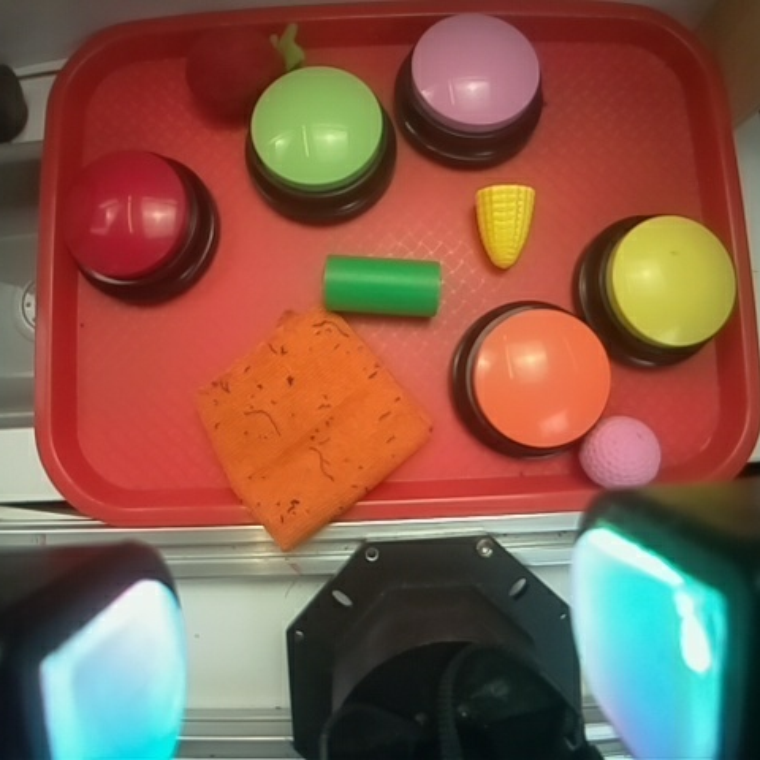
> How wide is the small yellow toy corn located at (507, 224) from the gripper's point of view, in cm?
2.8 centimeters
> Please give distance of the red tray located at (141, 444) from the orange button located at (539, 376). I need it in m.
0.224 meters
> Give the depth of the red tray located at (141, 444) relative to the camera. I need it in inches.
11.7 inches
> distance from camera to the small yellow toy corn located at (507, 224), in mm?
282 millimeters
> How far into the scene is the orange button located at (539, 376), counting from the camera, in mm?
262 millimeters
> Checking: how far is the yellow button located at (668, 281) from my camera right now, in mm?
262 millimeters
